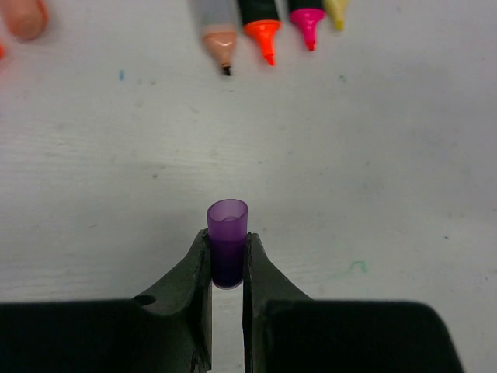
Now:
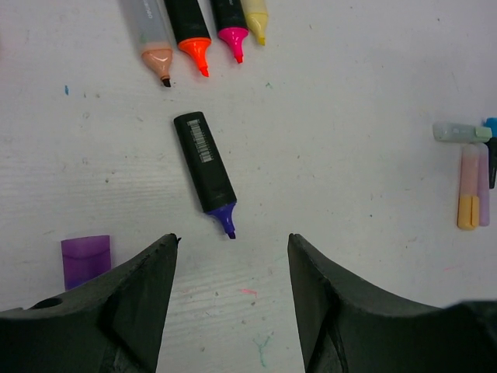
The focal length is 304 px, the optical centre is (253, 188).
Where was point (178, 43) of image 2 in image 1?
[244, 25]
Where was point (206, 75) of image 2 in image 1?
[271, 64]
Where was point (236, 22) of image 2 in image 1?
[311, 3]
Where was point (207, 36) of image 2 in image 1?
[277, 19]
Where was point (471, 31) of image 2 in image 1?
out of view
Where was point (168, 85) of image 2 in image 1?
[229, 74]
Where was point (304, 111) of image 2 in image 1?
[381, 110]
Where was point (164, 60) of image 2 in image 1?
[226, 44]
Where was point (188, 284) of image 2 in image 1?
[230, 295]
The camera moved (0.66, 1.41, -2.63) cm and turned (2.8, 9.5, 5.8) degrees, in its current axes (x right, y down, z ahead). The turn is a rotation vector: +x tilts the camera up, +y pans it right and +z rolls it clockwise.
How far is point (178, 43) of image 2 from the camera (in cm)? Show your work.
Same point in image 1: (244, 25)
Lens distortion: small
With the camera's turn undone = (244, 25) rotated by (-2.8, -9.5, -5.8) degrees = (178, 44)
Parallax in y = 44 - 43 = 1 px, too small to triangulate
Estimated depth ~ 22.5 cm
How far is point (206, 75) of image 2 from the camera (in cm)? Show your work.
Same point in image 1: (271, 64)
Lens distortion: small
With the camera's turn undone = (271, 64) rotated by (-2.8, -9.5, -5.8) degrees = (209, 82)
Parallax in y = 82 - 75 = 7 px, too small to triangulate
Estimated depth ~ 23.2 cm
